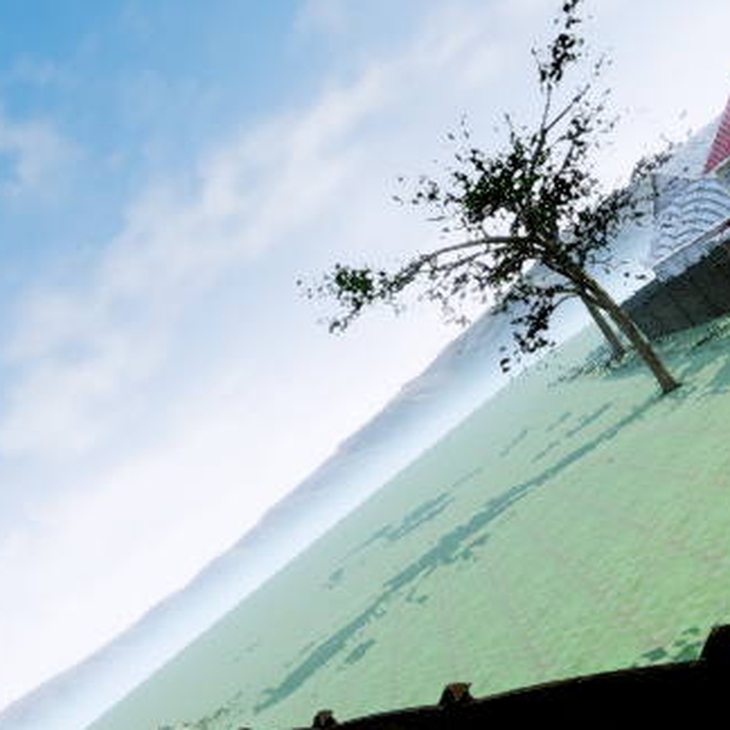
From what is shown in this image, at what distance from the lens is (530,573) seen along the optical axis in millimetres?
19955

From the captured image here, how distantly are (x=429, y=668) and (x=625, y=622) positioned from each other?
6153 mm

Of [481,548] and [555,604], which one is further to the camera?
[481,548]

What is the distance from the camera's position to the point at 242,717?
2677cm

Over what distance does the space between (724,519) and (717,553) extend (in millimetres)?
1513

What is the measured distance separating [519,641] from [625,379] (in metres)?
30.3

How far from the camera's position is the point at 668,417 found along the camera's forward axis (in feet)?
89.1

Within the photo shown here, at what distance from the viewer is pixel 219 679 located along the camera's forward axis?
136 ft

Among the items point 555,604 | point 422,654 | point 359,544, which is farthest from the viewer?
point 359,544

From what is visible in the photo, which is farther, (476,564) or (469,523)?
(469,523)

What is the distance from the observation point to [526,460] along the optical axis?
41114mm

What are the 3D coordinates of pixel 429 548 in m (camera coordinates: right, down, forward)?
(2.99, 9.09, 34.46)

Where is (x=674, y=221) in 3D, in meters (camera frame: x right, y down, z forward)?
(24.05, -10.26, 65.48)

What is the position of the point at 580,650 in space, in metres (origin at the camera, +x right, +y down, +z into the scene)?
(3.98, 5.43, 13.43)

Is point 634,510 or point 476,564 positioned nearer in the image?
point 634,510

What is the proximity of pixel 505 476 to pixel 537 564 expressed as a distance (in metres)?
20.6

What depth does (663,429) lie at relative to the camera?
25863mm

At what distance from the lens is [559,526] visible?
74.3 ft

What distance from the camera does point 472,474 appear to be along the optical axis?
51918mm

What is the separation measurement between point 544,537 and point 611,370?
31.3 metres

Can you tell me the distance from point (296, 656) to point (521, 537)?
12.9 m

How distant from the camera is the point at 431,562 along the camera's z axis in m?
30.6

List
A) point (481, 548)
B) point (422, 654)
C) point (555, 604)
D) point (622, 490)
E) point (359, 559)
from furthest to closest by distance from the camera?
point (359, 559), point (481, 548), point (622, 490), point (422, 654), point (555, 604)
